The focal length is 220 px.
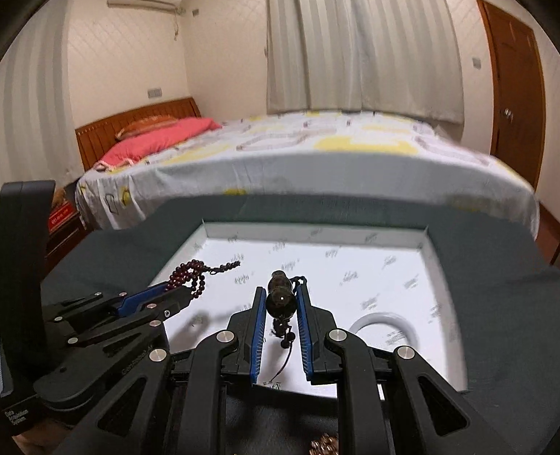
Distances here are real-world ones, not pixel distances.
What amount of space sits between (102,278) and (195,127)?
4.488 ft

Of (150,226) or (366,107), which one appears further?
(366,107)

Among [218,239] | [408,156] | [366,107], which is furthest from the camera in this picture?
[366,107]

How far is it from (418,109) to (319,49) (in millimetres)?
886

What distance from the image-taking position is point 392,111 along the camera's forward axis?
138.9 cm

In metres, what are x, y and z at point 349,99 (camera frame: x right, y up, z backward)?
(0.533, 0.994, -1.452)

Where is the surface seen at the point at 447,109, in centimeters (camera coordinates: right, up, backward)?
(130.8, 95.2, -119.1)

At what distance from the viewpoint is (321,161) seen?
0.47 m

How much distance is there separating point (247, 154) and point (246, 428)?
0.56 m

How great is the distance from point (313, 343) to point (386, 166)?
0.44 meters

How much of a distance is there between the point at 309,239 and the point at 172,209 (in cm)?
39.6

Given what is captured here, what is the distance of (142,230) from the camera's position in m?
0.42

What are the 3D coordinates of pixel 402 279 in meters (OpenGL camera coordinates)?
(0.140, -0.058, -0.221)

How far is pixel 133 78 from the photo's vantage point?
1.25 m

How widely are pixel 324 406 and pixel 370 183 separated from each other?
1.382ft

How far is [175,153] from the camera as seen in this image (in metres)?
0.89

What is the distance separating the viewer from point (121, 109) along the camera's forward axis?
1.25m

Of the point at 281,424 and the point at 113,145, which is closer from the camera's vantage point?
the point at 281,424

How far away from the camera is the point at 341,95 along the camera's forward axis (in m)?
1.48

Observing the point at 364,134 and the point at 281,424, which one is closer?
the point at 281,424

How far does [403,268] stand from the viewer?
0.23m

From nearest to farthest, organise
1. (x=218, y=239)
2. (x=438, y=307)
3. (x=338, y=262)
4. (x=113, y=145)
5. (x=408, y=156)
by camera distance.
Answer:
(x=438, y=307), (x=338, y=262), (x=218, y=239), (x=408, y=156), (x=113, y=145)

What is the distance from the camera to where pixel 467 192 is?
35.8 centimetres
